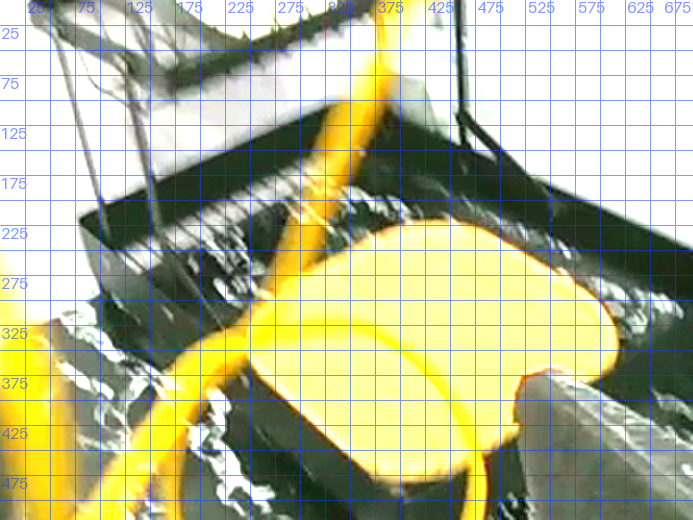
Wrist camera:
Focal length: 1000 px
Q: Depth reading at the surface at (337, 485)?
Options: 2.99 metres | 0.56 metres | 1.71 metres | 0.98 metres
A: 0.56 metres
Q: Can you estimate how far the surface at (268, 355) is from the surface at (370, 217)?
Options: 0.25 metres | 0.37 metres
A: 0.25 metres
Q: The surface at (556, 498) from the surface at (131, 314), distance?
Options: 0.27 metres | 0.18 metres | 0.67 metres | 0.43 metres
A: 0.67 metres
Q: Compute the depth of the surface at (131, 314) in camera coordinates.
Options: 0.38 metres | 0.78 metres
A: 0.78 metres
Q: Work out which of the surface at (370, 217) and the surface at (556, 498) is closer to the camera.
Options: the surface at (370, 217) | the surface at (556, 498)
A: the surface at (556, 498)
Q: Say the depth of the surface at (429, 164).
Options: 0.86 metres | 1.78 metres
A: 0.86 metres
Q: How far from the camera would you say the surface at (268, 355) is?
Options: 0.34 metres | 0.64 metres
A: 0.64 metres
